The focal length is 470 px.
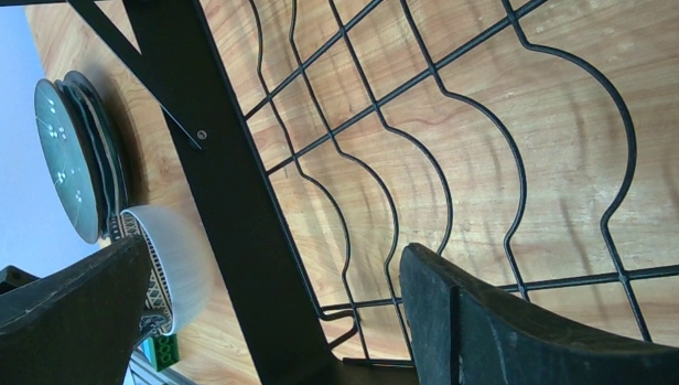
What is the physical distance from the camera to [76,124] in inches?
19.31

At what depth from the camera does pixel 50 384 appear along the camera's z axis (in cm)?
8.4

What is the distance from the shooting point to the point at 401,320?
27.4cm

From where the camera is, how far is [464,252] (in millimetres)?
231

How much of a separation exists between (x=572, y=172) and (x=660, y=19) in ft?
0.186

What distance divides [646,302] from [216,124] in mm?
223

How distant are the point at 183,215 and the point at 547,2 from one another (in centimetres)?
38.7

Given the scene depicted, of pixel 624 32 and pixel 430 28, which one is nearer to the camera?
pixel 624 32

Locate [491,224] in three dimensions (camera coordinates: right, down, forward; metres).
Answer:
(0.066, 0.014, 0.217)

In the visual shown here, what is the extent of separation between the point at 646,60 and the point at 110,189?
1.649 feet

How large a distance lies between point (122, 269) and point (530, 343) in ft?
0.322

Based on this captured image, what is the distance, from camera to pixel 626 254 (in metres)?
0.180

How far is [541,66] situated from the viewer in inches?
7.18

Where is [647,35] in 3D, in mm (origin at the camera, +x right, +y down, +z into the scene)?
(96, -49, 158)

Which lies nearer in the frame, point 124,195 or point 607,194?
point 607,194

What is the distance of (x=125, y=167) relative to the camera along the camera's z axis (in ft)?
1.687

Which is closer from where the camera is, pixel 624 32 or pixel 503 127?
pixel 624 32

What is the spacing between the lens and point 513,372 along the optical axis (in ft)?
0.241

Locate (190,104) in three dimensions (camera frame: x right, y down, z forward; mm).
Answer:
(-88, -52, 271)

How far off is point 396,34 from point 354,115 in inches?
1.98

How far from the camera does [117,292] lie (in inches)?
4.59

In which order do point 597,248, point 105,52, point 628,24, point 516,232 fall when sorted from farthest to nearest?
point 105,52, point 516,232, point 597,248, point 628,24

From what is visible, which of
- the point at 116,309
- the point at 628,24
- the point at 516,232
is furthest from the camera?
the point at 516,232
